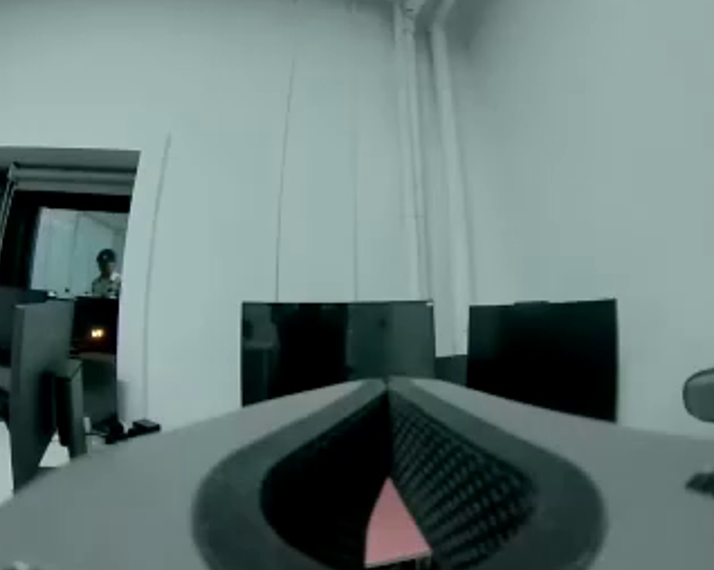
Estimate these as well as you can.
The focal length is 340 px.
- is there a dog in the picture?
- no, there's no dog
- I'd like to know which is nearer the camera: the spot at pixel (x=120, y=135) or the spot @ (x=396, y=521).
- the spot @ (x=396, y=521)
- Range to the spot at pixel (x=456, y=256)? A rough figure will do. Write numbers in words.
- one hundred thirty-nine centimetres
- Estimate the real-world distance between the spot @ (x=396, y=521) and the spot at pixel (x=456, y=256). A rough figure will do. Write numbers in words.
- one hundred two centimetres
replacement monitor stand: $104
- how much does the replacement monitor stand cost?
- the replacement monitor stand costs $104.
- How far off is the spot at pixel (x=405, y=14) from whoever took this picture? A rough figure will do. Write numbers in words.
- one hundred forty-four centimetres
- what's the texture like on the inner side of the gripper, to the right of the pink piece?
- it's dark and covered in a grid of small raised bumps.
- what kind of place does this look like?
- it looks like an indoor office or lab with pale walls and monitors.
